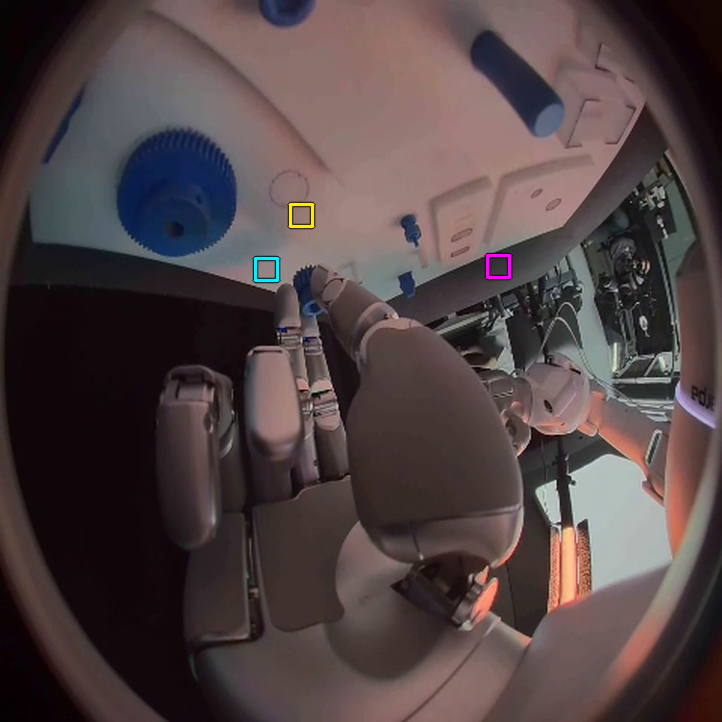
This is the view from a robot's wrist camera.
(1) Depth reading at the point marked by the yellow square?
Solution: About 4.6 inches.
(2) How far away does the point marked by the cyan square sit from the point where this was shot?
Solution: About 6.1 inches.
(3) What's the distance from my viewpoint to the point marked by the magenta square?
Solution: About 12.1 inches.
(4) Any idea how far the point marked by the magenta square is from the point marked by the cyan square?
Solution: About 15.0 inches.
